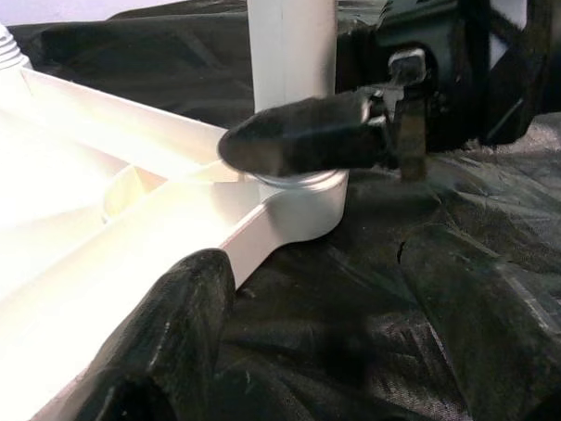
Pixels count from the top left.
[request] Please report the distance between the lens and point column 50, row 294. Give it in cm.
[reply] 11.8 centimetres
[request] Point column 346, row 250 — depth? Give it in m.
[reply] 0.169 metres
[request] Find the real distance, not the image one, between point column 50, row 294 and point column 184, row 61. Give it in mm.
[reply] 291 millimetres
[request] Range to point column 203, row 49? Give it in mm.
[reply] 365 millimetres
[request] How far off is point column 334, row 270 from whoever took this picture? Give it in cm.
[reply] 16.1 centimetres
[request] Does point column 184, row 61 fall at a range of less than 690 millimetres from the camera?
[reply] yes
